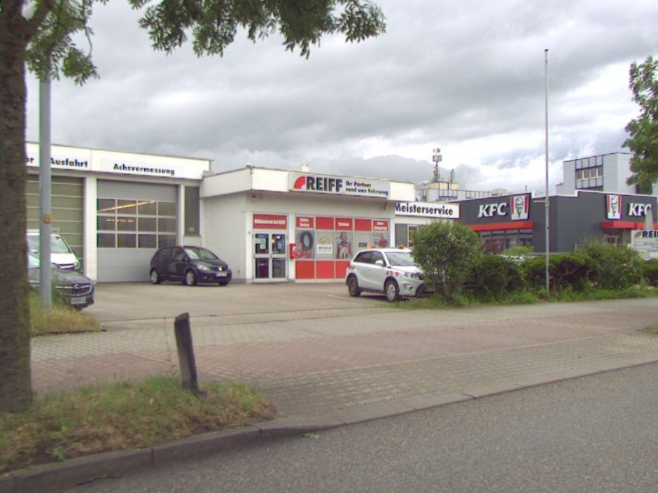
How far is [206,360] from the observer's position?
8631mm

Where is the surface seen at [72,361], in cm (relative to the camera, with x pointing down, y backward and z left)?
(139, -840, 322)

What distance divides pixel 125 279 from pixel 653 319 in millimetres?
20103

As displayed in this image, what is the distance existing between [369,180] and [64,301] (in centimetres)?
2097

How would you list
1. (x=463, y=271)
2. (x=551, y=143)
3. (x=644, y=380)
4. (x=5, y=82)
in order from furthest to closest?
1. (x=551, y=143)
2. (x=463, y=271)
3. (x=644, y=380)
4. (x=5, y=82)

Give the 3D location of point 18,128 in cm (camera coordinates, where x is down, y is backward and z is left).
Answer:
(-84, -488, 227)

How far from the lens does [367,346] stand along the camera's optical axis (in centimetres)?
1059

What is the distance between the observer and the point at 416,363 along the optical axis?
9.27m

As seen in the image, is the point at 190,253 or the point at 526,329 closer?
the point at 526,329

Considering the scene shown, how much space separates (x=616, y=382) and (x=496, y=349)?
2.04m

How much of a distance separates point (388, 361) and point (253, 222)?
20.7 metres

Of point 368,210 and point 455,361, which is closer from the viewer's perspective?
point 455,361

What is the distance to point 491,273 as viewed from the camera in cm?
2116

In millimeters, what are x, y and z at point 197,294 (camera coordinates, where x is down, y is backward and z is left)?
(1467, -21604, 4166)

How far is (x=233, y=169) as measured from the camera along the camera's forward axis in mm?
29031

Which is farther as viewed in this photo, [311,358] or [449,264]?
[449,264]

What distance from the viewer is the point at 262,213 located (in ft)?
96.9

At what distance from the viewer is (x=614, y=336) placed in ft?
43.8

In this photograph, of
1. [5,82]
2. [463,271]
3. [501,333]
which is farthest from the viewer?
[463,271]

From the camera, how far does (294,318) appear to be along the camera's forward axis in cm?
1481

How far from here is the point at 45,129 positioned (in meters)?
11.6

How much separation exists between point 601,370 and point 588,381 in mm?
989

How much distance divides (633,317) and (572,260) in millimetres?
7276
